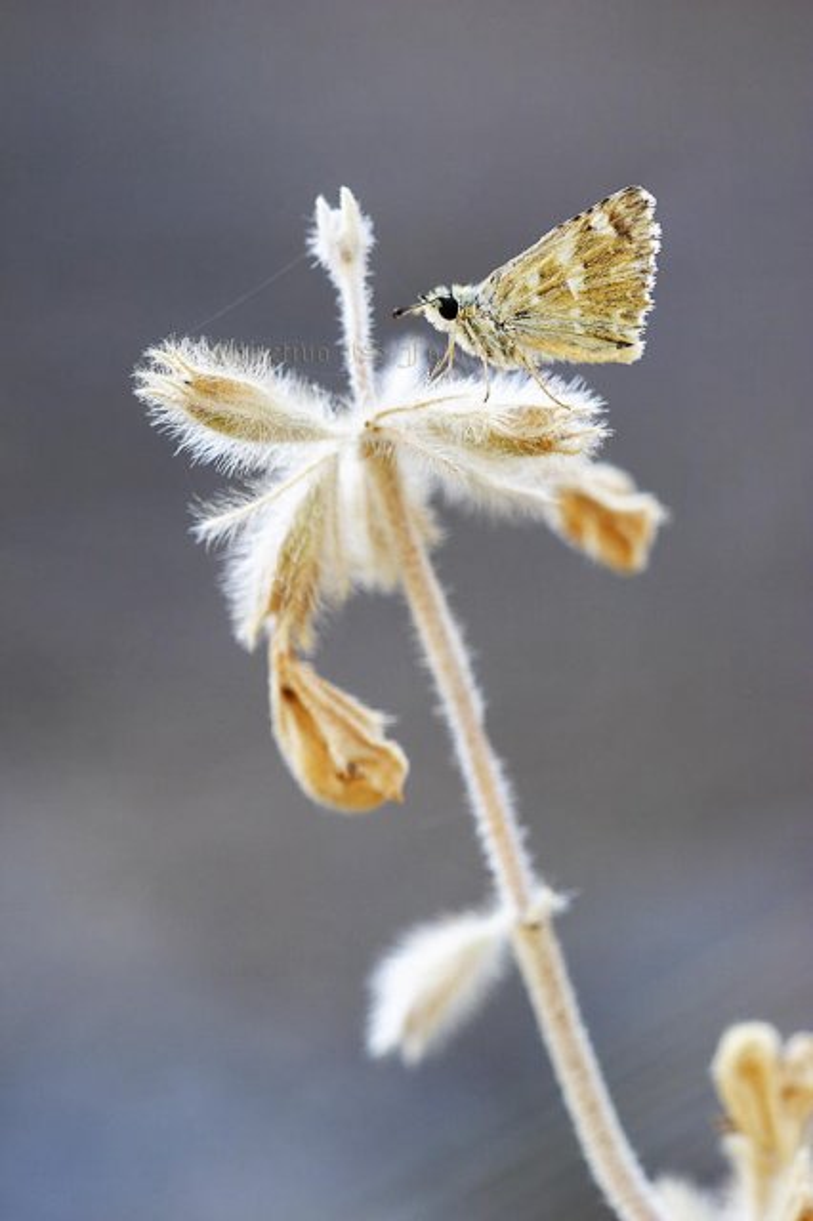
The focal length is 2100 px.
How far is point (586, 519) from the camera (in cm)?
13.9
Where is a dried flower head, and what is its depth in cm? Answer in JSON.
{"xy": [342, 510], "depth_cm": 12.5}
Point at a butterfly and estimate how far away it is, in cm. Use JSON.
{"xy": [558, 294], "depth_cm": 12.3}
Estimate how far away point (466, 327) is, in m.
0.125
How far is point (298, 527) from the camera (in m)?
0.124
